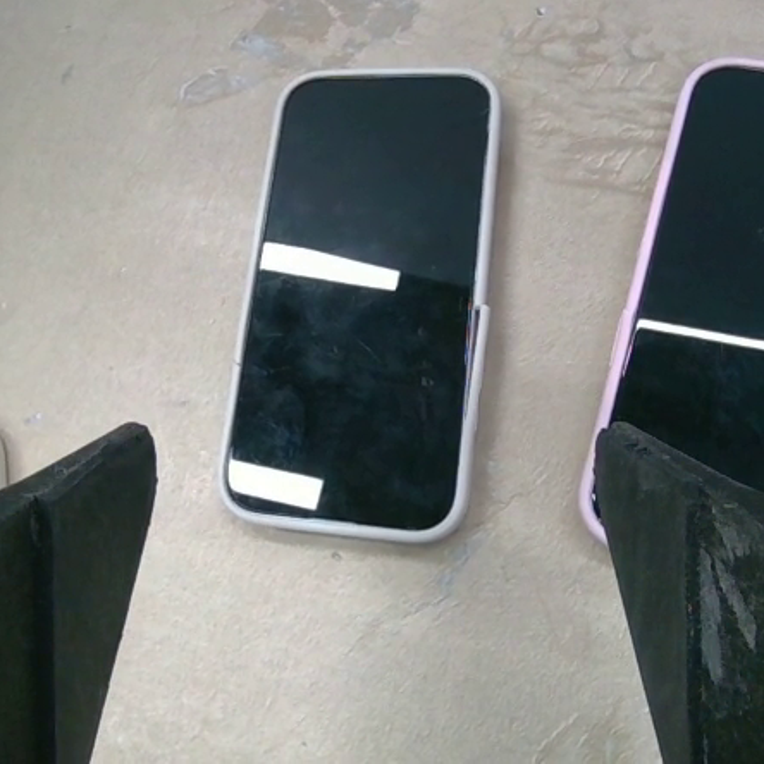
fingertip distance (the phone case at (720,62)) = 0.165 m.
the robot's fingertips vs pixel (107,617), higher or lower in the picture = Higher.
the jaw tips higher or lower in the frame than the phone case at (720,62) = Lower.
